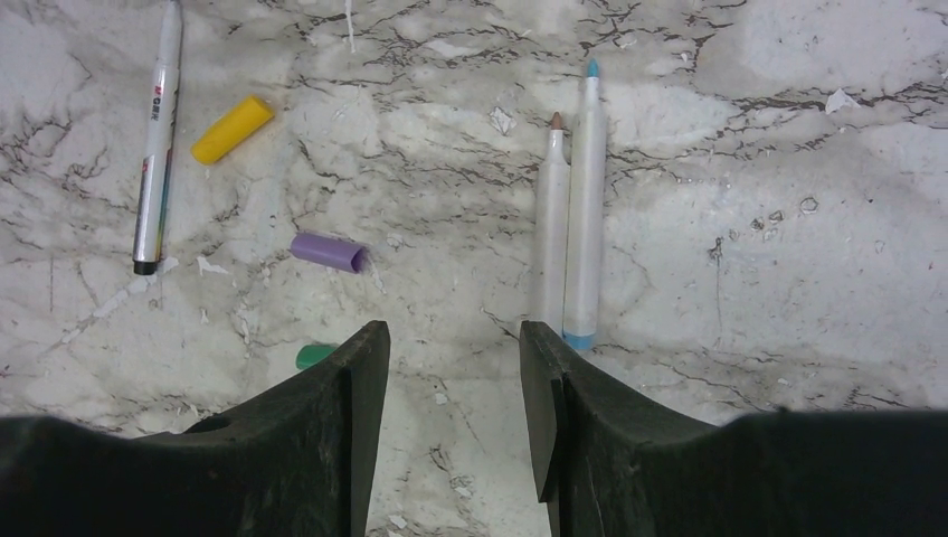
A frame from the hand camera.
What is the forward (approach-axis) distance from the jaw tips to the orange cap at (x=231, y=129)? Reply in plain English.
I'd say 105 mm.
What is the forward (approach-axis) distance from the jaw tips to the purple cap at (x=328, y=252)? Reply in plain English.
I'd say 61 mm.
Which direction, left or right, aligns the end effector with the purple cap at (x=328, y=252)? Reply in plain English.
left
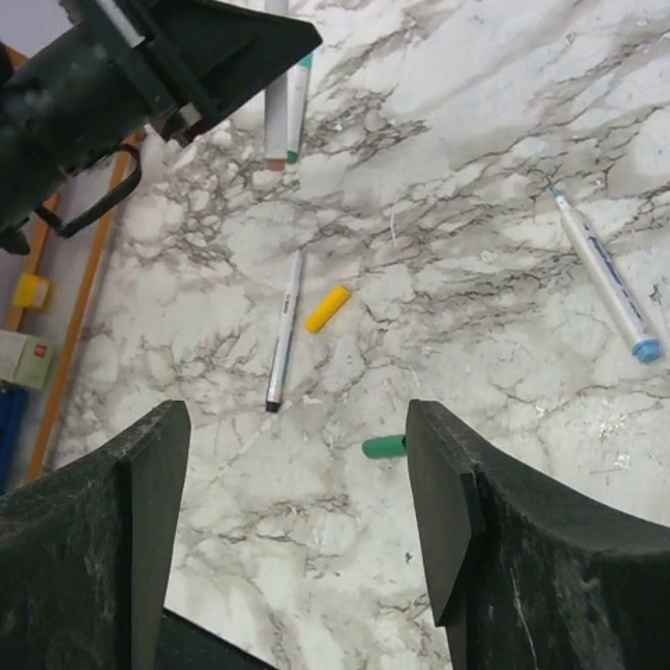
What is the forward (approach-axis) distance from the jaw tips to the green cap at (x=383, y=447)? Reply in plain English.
I'd say 105 mm.
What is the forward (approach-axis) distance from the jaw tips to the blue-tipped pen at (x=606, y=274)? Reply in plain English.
I'd say 141 mm.
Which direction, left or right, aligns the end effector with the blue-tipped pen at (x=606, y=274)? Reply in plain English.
right
